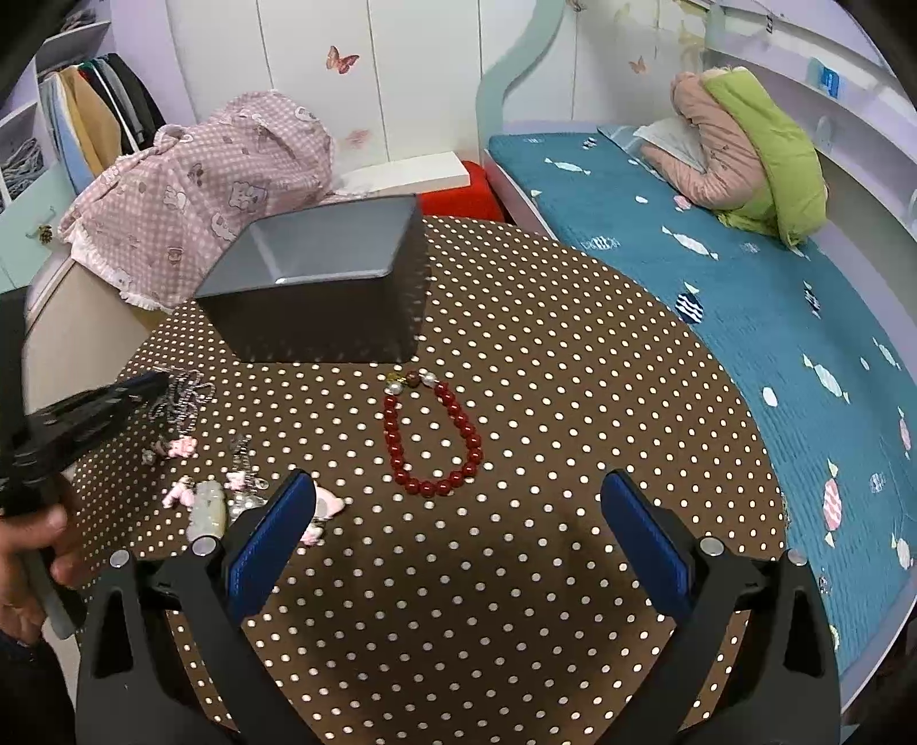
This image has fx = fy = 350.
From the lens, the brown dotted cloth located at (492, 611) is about 5.2 inches away.
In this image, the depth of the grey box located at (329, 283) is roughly 6.6 inches.
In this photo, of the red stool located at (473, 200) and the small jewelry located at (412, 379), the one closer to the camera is the small jewelry.
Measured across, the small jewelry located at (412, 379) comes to 1.9 inches.
